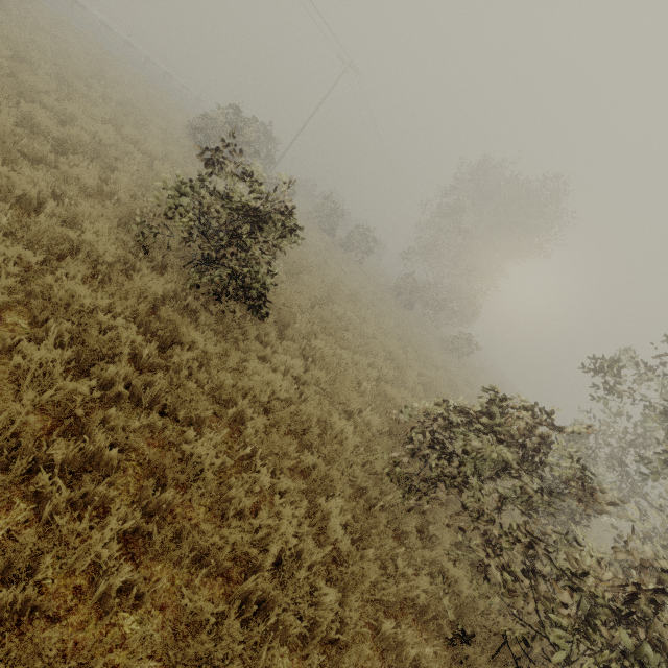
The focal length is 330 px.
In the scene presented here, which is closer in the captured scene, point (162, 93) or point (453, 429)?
point (453, 429)

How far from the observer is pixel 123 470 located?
11.2 ft

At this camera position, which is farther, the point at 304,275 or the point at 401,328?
the point at 401,328

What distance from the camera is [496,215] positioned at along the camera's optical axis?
2469 cm

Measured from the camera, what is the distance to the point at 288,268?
1205 cm

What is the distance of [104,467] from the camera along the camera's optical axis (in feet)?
10.6

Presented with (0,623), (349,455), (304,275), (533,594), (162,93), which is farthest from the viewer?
(162,93)

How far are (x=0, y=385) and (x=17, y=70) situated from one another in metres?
10.00

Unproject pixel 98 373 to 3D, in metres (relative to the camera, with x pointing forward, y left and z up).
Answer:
(3.71, 2.61, -0.43)

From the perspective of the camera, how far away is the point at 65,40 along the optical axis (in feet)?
47.8

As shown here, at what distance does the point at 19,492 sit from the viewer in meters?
2.75

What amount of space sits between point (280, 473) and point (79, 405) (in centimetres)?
255

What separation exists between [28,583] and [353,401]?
583cm

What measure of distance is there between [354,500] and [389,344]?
7.84 metres

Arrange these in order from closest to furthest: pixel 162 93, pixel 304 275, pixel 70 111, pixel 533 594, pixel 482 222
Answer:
1. pixel 533 594
2. pixel 70 111
3. pixel 304 275
4. pixel 162 93
5. pixel 482 222

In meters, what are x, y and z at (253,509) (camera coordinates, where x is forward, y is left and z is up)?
(4.11, 1.00, -2.16)

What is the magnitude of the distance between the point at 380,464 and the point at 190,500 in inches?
129

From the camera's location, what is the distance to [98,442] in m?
3.13

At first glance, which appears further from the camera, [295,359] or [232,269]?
[295,359]

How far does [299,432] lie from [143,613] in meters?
3.21

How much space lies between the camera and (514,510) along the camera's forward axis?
9.14m
